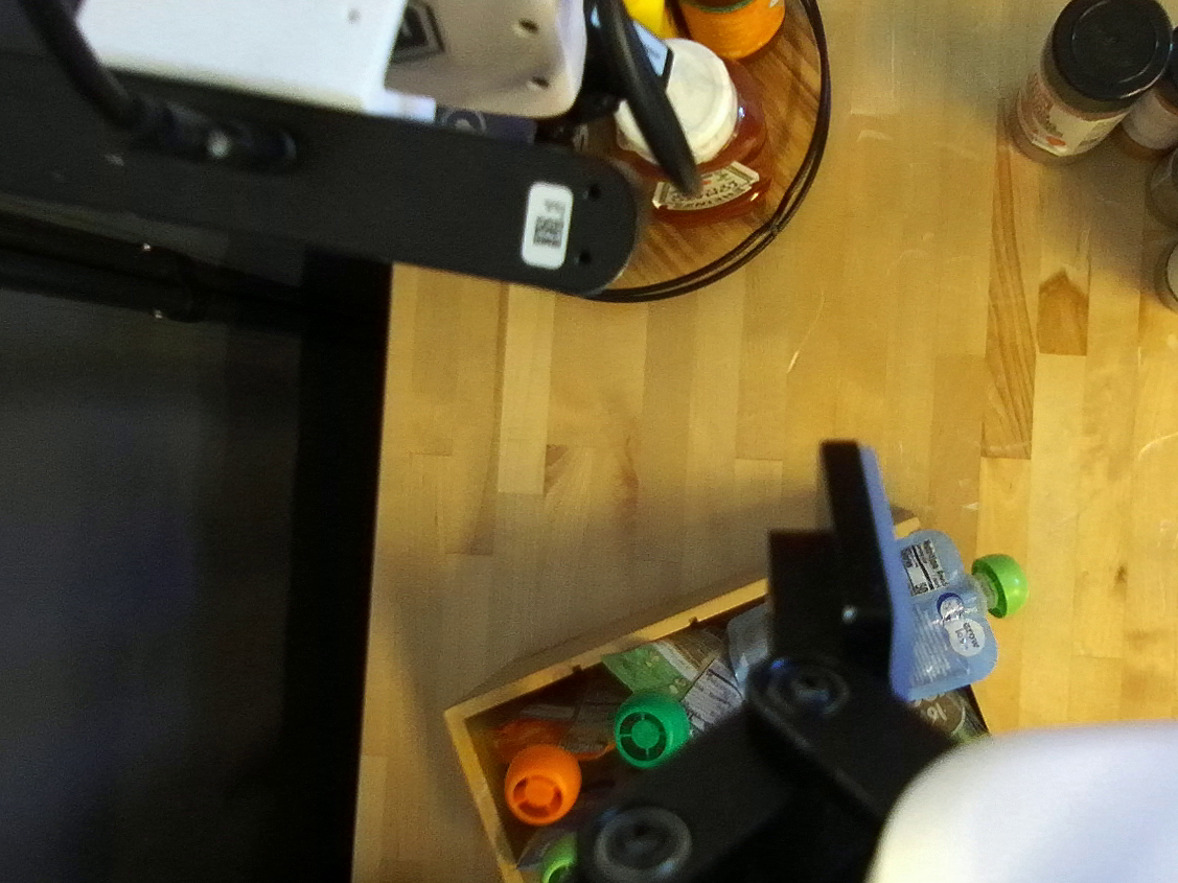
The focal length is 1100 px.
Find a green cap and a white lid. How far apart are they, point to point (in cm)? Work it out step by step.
Green cap: at (652, 725), depth: about 48.5 cm
White lid: at (701, 83), depth: about 47.1 cm
Offset in the image plane: about 28.1 cm
Depth offset = 48.5 - 47.1 = 1.4 cm
Distance = sqrt(offset in the image plane^2 + depth offset^2) = sqrt(28.1^2 + 1.4^2) = 28.1 cm
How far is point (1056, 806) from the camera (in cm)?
7.5
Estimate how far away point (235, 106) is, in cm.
22.9
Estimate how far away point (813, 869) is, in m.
0.106
